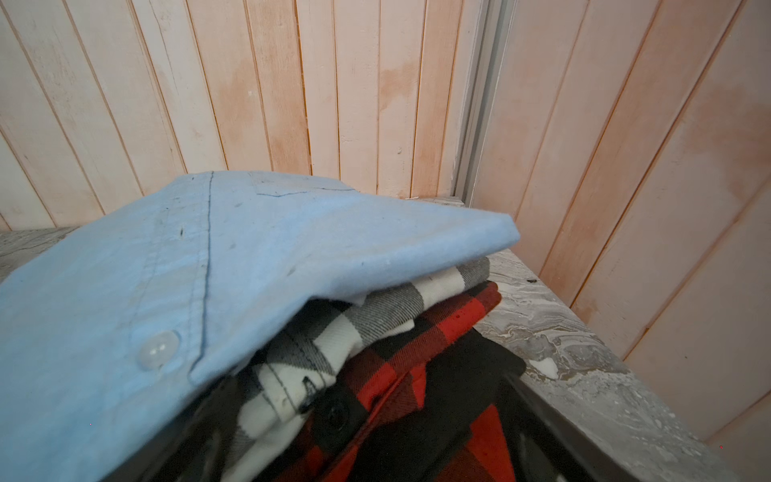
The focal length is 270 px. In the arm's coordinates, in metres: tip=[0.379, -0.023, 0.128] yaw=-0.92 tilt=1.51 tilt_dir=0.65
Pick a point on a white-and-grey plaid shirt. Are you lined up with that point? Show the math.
White-and-grey plaid shirt: at (375, 317)
Where the gripper would land if lowered straight down: (373, 465)
Offset right in the picture ~ 0.002 m
Offset up in the picture ~ 0.034 m
Picture right, in the arm's axes = (cos(yaw), sin(yaw)) = (cos(-0.92), sin(-0.92)) = (0.606, -0.796)
Picture up, in the arm's axes = (-sin(yaw), cos(yaw)) = (0.796, 0.606)
Move = offset right * picture right + offset up * picture up = 0.002 * (0.606, -0.796) + 0.034 * (0.796, 0.606) = (0.028, 0.019) m
New position = tip + move = (0.379, -0.023) + (0.028, 0.019) = (0.407, -0.004) m
Length of the move = sqrt(0.028**2 + 0.019**2) = 0.034 m
Lined up (within 0.02 m)? 0.034 >= 0.02, so no
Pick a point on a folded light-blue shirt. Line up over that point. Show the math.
Folded light-blue shirt: at (208, 272)
Where the gripper would land if lowered straight down: (373, 465)
Offset right in the picture ~ -0.075 m
Offset up in the picture ~ 0.042 m
Picture right, in the arm's axes = (cos(yaw), sin(yaw)) = (cos(-0.92), sin(-0.92)) = (0.606, -0.796)
Picture up, in the arm's axes = (-sin(yaw), cos(yaw)) = (0.796, 0.606)
Move = offset right * picture right + offset up * picture up = -0.075 * (0.606, -0.796) + 0.042 * (0.796, 0.606) = (-0.012, 0.085) m
New position = tip + move = (0.379, -0.023) + (-0.012, 0.085) = (0.367, 0.062) m
Length of the move = sqrt((-0.012)**2 + 0.085**2) = 0.086 m
Already lined up (within 0.02 m)? 0.086 >= 0.02, so no
